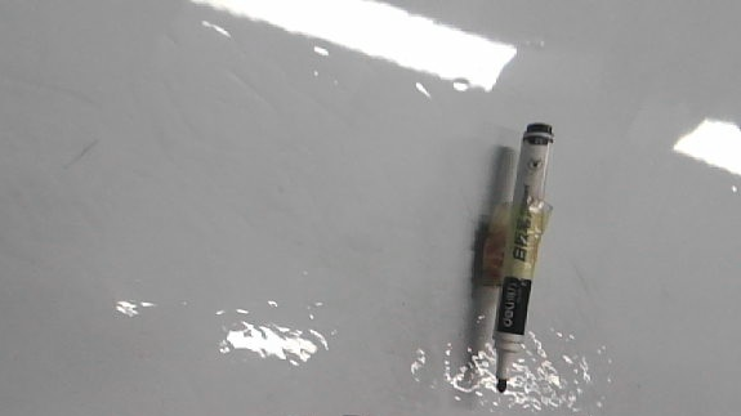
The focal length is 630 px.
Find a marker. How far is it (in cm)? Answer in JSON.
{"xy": [530, 211], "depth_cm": 31.5}
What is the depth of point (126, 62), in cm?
26.6
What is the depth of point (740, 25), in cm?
38.8
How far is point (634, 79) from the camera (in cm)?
36.2
